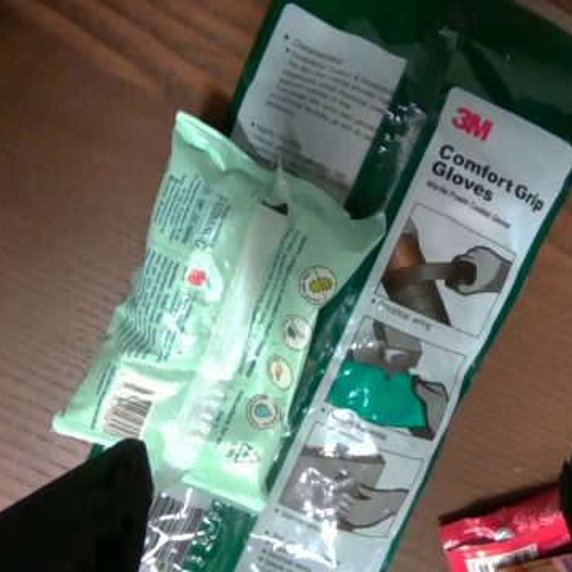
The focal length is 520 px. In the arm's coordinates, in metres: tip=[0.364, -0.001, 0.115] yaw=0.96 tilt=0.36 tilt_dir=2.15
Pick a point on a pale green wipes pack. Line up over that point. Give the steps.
Pale green wipes pack: at (256, 251)
Spot straight below the gripper: (313, 339)
Error right in the image ≈ -0.021 m
Error up in the image ≈ 0.035 m
Image right, in the arm's axes = (cos(yaw), sin(yaw)) = (cos(0.96), sin(0.96)) = (0.574, 0.819)
Image up, in the arm's axes = (-sin(yaw), cos(yaw)) = (-0.819, 0.574)
Move = error right × image right + error up × image up = -0.021 × (0.574, 0.819) + 0.035 × (-0.819, 0.574) = (-0.041, 0.003) m
Target = tip + move = (0.364, -0.001) + (-0.041, 0.003) = (0.323, 0.002) m
Distance to move = √((-0.041)² + 0.003²) = 0.041 m
Lined up already (within 0.02 m)? 0.041 ≥ 0.02, so no
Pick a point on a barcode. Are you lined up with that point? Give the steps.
Barcode: at (124, 415)
Spot straight below the gripper: (313, 339)
Error right in the image ≈ -0.069 m
Error up in the image ≈ -0.024 m
Image right, in the arm's axes = (cos(yaw), sin(yaw)) = (cos(0.96), sin(0.96)) = (0.574, 0.819)
Image up, in the arm's axes = (-sin(yaw), cos(yaw)) = (-0.819, 0.574)
Move = error right × image right + error up × image up = -0.069 × (0.574, 0.819) + (-0.024) × (-0.819, 0.574) = (-0.020, -0.070) m
Target = tip + move = (0.364, -0.001) + (-0.020, -0.070) = (0.344, -0.071) m
Distance to move = √((-0.020)² + (-0.070)²) = 0.073 m
Lined up (within 0.02 m)? 0.073 ≥ 0.02, so no
